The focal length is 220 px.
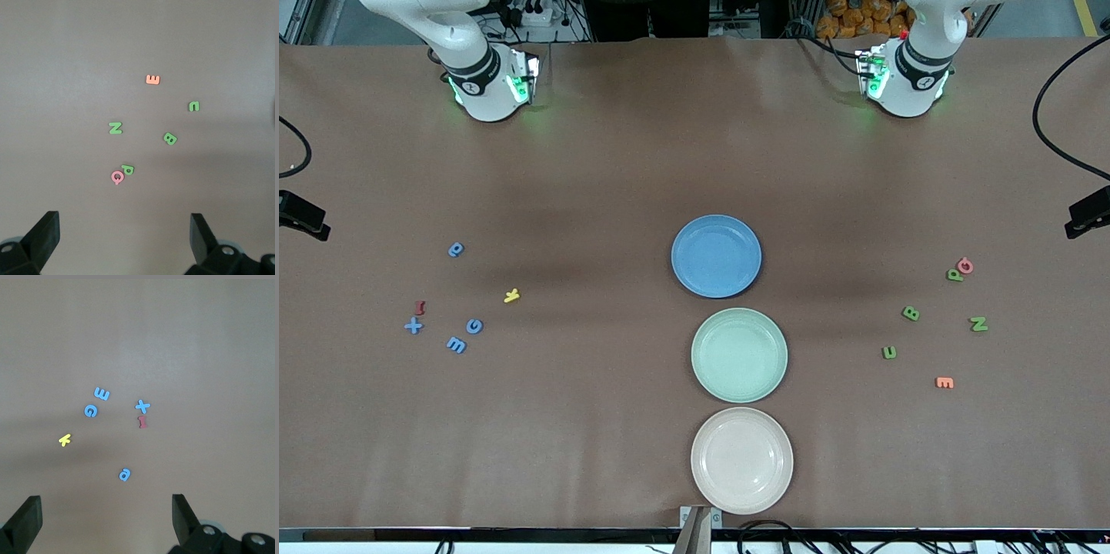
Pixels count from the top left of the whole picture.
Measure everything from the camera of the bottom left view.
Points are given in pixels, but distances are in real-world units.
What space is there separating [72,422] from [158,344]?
29.7 cm

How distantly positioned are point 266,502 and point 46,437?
64.7cm

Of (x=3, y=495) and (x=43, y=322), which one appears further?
(x=3, y=495)

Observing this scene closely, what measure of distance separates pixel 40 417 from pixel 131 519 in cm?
37.8

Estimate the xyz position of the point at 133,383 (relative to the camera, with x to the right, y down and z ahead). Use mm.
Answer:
(-10, -85, 575)

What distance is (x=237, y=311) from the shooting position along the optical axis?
0.579m

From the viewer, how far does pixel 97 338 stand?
1.806 ft

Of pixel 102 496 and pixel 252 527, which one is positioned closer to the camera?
pixel 102 496

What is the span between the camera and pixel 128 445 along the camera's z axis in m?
0.595

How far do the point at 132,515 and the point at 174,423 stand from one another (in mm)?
286

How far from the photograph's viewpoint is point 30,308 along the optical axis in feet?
1.721

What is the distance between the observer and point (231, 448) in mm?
626

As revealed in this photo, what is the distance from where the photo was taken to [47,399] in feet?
1.826

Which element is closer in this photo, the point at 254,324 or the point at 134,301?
the point at 134,301

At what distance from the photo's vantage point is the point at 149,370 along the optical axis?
0.575 metres

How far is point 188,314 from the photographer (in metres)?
0.568

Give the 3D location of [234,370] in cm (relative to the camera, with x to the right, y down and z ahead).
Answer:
(25.4, -12.0, 59.8)
